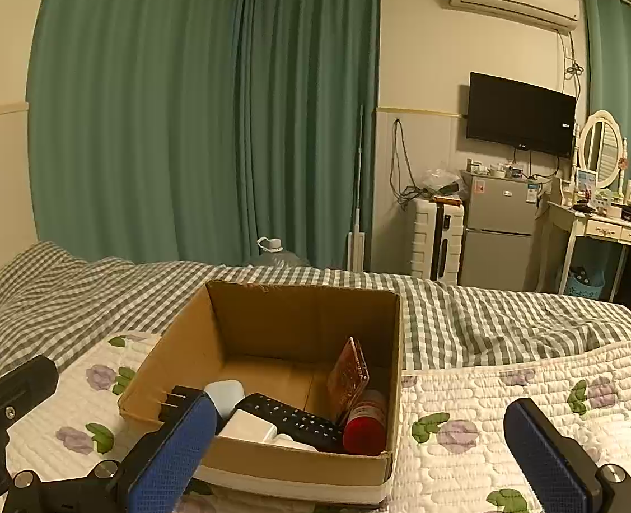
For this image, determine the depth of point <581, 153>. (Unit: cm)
165.2 cm or so.
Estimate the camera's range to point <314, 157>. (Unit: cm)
It's 221.4 cm away.
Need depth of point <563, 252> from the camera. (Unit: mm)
Roughly 1662 mm.
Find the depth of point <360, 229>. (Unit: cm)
Estimated at 229.8 cm.
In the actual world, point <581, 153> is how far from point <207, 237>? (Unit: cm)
~238.3 cm
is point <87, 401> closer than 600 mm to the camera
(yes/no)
Yes
